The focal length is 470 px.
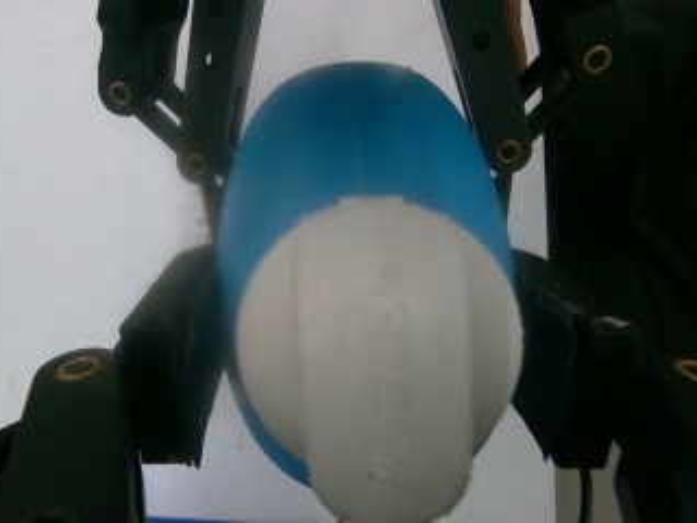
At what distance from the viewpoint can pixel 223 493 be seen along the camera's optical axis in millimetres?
345

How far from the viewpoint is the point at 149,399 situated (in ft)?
0.23

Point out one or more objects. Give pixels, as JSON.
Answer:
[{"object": "white cap", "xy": [380, 369]}]

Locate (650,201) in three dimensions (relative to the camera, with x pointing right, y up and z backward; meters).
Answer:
(0.268, 0.054, -0.444)

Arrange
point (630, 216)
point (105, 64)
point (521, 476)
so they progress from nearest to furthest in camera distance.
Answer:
point (105, 64), point (521, 476), point (630, 216)

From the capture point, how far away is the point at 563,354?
0.08 metres

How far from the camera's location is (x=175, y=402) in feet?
0.23

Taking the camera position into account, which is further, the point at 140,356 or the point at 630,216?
the point at 630,216

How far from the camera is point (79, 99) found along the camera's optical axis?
0.36m

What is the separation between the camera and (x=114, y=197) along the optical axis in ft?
1.17

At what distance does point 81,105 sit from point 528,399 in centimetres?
39.4

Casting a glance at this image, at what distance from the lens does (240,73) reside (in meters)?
0.10

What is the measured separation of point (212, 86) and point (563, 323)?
0.271ft

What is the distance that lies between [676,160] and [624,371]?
1.439 feet

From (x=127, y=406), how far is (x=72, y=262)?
35.0 centimetres

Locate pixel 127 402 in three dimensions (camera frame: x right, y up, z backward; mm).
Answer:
(-31, -19, -63)

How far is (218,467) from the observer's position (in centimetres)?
34.5

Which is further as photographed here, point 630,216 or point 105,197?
point 630,216
